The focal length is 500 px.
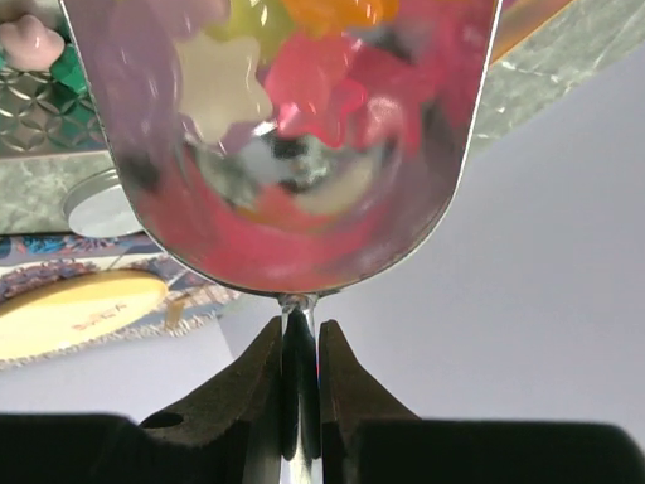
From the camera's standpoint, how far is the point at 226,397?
81 millimetres

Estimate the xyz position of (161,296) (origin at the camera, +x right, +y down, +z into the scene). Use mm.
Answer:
(-198, 68, 608)

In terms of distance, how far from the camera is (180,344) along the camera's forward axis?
87.9 centimetres

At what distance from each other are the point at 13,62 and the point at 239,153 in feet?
0.489

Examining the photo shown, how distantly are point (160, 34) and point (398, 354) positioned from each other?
0.697 metres

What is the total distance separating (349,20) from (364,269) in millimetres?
55

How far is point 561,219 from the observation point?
61.0 cm

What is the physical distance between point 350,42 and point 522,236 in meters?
0.590

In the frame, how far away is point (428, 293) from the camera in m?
0.720

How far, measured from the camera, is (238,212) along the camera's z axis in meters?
0.118

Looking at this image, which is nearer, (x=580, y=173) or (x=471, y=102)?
(x=471, y=102)

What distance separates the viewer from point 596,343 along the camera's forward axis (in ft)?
1.910

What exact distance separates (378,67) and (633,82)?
22.81 inches

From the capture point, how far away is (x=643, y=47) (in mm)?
547

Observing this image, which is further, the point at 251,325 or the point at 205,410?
the point at 251,325

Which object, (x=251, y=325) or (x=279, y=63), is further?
(x=251, y=325)

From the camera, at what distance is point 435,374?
711 mm

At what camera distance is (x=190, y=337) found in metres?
0.902

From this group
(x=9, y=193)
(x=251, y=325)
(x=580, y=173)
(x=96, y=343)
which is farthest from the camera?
(x=251, y=325)

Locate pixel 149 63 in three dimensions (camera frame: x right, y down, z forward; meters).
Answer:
(-0.036, -0.037, 0.104)

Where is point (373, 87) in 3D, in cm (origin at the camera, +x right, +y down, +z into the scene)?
(1.1, -3.4, 11.0)

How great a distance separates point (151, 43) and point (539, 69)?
0.470 metres

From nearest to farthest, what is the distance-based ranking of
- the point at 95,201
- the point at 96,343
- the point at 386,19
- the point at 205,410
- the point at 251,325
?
the point at 205,410
the point at 386,19
the point at 95,201
the point at 96,343
the point at 251,325
